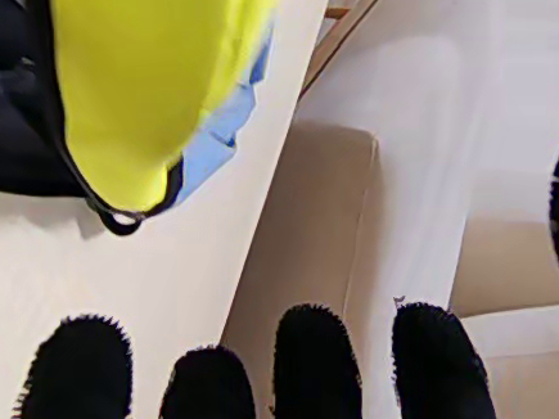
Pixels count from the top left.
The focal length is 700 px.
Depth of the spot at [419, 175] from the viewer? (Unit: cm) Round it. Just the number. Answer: 62
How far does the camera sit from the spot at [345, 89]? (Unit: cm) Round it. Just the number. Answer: 69
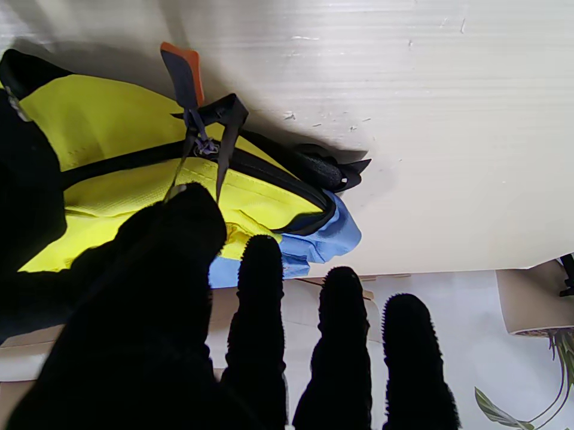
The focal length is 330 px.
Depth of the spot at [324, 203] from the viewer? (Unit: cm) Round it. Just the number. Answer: 26
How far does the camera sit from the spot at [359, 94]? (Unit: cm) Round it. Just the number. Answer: 22
